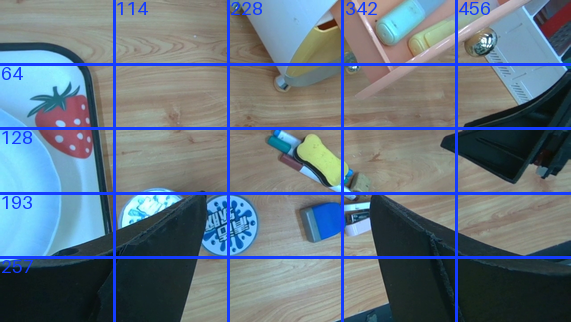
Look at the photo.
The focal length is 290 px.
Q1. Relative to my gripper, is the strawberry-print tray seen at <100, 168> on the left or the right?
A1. left

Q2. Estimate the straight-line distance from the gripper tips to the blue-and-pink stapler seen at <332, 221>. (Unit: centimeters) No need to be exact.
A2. approx. 23 cm

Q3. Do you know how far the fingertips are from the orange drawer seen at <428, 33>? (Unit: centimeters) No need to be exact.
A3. approx. 19 cm

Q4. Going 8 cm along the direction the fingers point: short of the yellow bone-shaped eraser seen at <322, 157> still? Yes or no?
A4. yes

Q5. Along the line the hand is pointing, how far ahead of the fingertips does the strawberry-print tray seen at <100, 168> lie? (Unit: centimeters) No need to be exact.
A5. approx. 11 cm

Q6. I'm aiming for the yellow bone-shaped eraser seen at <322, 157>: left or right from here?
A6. right

